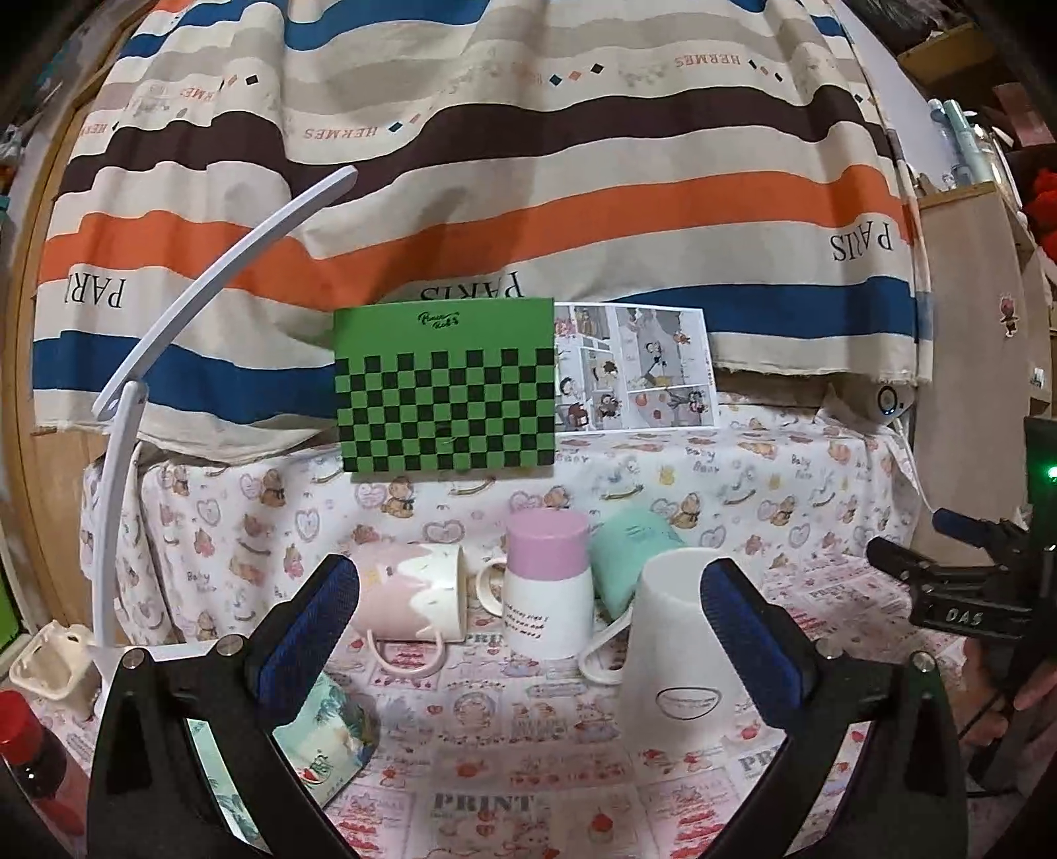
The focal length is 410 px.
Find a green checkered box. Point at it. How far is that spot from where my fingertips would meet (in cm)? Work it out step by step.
Where the fingertips would meet: at (526, 547), depth ≈ 13.1 cm
Green checkered box: at (446, 390), depth ≈ 30.5 cm
Ahead = object depth - fingertip depth = 30.5 - 13.1 = 17.4 cm
Right of the fingertips ≈ -6.1 cm
Down from the fingertips ≈ -7.3 cm
Total distance = √(ahead² + right² + down²) = √(17.4² + (-6.1)² + (-7.3)²) = 19.8 cm
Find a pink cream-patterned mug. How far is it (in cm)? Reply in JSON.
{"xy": [413, 598], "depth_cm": 27.6}
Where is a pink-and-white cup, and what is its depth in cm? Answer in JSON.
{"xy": [547, 585], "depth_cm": 28.3}
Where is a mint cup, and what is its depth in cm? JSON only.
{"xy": [628, 549], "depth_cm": 31.3}
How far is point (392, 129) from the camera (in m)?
0.336
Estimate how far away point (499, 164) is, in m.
0.353
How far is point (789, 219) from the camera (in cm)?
35.5
